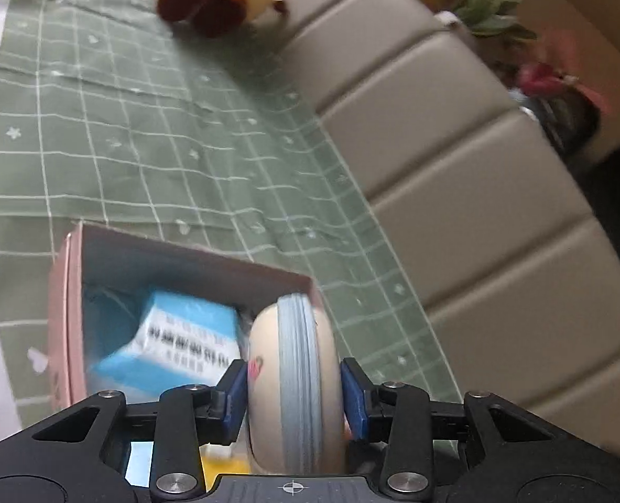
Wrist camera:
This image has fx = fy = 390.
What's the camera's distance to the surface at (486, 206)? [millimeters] roughly 504 mm
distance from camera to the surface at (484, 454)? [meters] roughly 0.066 m
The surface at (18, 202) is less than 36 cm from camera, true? yes
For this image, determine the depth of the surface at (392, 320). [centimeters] roughly 53.2 cm
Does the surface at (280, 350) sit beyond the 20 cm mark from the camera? no
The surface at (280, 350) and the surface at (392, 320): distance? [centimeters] roughly 42.6 cm
